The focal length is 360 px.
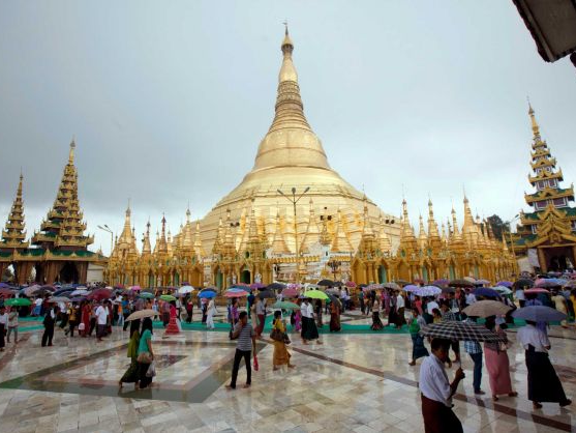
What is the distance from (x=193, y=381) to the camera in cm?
763

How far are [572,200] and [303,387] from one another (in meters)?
50.3

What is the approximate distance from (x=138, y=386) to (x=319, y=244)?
69.2 feet

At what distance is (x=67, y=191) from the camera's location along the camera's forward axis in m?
50.6

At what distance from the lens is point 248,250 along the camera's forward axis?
88.8ft

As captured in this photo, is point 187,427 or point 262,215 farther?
point 262,215

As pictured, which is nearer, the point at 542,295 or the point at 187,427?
the point at 187,427

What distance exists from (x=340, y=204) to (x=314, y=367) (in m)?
28.7

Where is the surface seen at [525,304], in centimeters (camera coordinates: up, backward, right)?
(-333, -1383, 906)

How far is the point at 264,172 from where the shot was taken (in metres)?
42.5

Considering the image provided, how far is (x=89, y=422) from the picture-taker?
555 centimetres

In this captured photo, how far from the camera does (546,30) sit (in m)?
3.42

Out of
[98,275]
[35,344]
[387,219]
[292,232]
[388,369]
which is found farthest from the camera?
[98,275]

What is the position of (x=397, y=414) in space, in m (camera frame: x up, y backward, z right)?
(-3.14, -5.69, 1.73)

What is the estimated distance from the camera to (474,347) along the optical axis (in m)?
6.59

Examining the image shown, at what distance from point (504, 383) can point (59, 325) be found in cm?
1904

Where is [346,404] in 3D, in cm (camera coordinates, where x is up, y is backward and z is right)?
(-324, -618, 101)

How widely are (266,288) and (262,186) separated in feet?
76.0

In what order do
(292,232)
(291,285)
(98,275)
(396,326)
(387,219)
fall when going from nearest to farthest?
(396,326) < (291,285) < (292,232) < (387,219) < (98,275)

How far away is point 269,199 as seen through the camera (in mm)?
37364

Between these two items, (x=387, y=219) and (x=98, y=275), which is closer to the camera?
(x=387, y=219)

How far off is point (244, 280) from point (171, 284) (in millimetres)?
7012

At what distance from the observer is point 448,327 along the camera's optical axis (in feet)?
16.3
